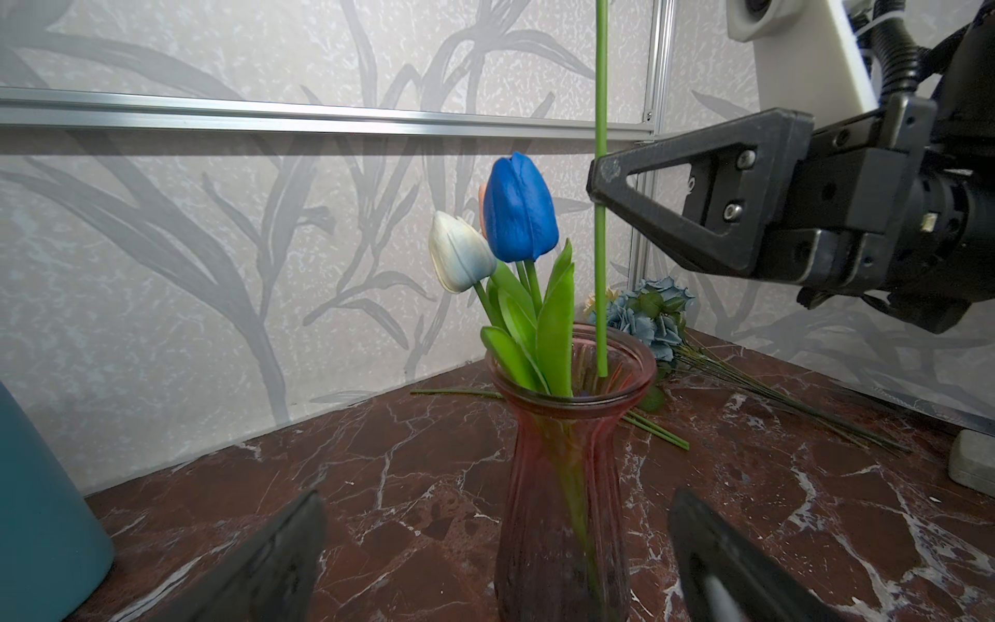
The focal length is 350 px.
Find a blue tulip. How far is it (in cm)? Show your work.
Position in the image: (520, 216)
Edge pixels: (482, 215), (552, 201)
Size in pixels = √((552 − 482)² + (215 − 201)²) = 71 px
Physical size ≈ 2.8 cm
Distance from the camera = focal length × physical size / size in pixels = 350 × 2.8 / 71 = 13.8 cm
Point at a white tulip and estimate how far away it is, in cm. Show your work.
Position in the image: (464, 262)
Edge pixels: (436, 211), (474, 283)
Size in pixels = √((474 − 436)² + (283 − 211)²) = 81 px
Physical size ≈ 4.2 cm
Distance from the camera = focal length × physical size / size in pixels = 350 × 4.2 / 81 = 18.1 cm
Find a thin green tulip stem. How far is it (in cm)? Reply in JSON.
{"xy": [530, 268], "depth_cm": 15.7}
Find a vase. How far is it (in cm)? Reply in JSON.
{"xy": [561, 573], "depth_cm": 22.2}
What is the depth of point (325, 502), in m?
0.387
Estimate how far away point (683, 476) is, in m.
0.402
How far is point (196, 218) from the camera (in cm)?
43.2
